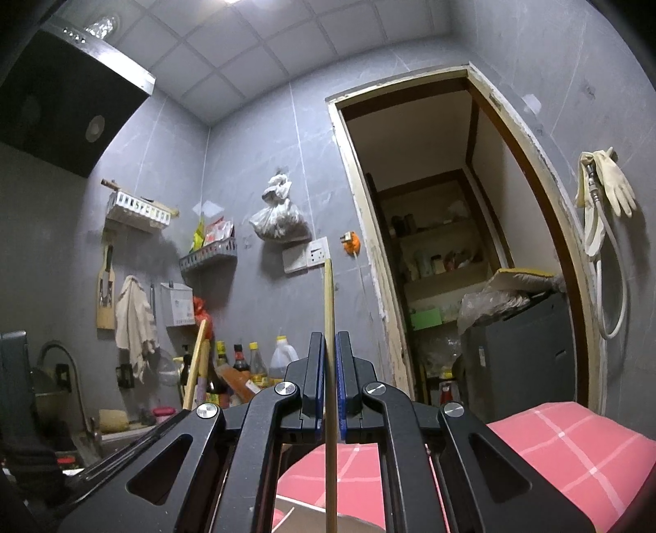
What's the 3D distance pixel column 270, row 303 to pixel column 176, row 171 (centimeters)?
About 81.5 cm apart.
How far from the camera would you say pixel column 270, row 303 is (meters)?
The depth is 0.874 m.
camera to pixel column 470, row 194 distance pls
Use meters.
Roughly 1.790 m from the viewpoint.
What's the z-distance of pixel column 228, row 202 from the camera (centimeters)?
It's roughly 105.2 cm from the lens.
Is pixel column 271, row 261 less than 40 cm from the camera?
no
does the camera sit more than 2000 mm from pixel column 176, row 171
no
